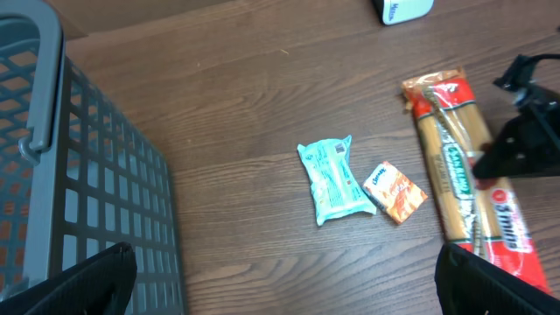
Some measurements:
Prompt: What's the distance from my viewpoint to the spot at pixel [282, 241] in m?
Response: ~0.412 m.

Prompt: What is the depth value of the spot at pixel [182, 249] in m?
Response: ~0.430 m.

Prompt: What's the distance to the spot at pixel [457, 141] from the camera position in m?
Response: ~0.389 m.

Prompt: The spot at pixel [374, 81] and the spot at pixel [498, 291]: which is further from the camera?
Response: The spot at pixel [374, 81].

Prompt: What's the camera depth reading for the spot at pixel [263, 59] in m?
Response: ~0.538 m.

